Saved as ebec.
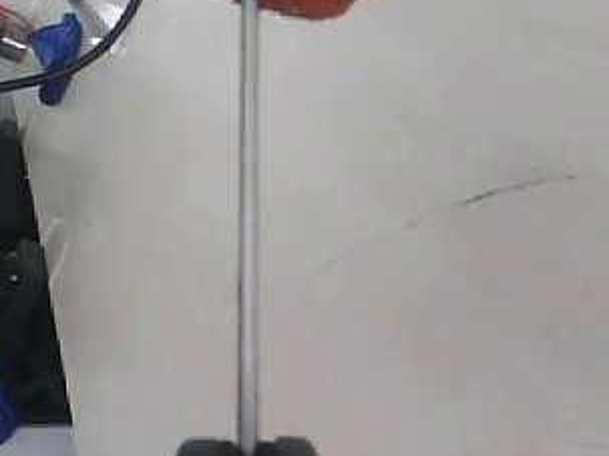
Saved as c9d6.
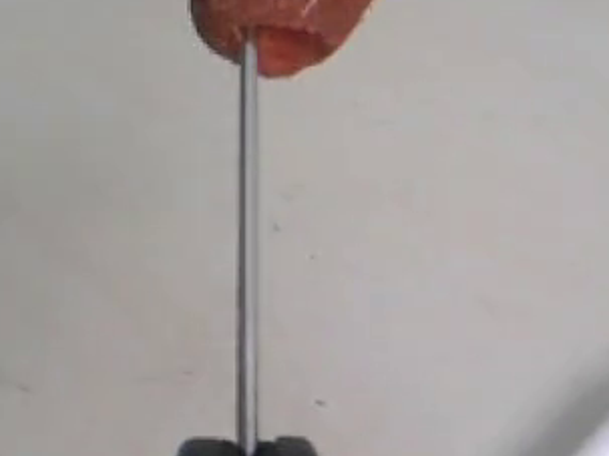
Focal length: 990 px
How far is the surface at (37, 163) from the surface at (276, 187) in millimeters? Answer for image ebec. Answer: Approximately 913 mm.
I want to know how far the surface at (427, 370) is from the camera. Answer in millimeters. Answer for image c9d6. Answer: About 298 mm.
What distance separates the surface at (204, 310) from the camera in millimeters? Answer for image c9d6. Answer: Roughly 349 mm from the viewpoint.
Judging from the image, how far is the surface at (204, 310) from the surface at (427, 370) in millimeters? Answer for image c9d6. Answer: Around 89 mm, point to point.
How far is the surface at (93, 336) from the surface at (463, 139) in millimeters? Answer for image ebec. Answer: Best guess: 502 mm.
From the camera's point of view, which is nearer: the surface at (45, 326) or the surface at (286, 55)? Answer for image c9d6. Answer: The surface at (286, 55) is closest.
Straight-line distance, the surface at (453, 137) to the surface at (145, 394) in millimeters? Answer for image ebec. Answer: Estimated: 335 mm.
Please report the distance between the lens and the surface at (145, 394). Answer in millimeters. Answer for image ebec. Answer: Close to 688 mm.
